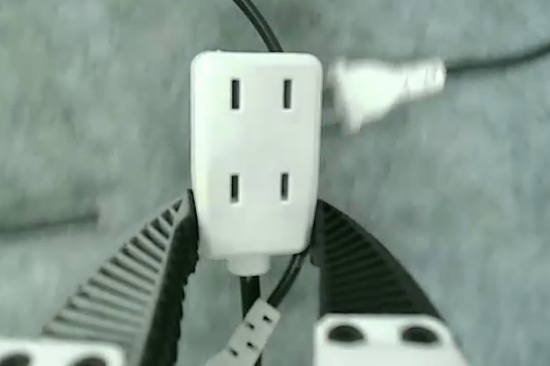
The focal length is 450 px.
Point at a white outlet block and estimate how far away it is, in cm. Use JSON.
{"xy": [255, 164], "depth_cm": 11.0}
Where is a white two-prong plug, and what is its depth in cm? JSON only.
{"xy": [388, 83], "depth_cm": 16.0}
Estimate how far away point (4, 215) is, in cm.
14.8
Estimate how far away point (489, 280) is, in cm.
17.7
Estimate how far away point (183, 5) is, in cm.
16.2
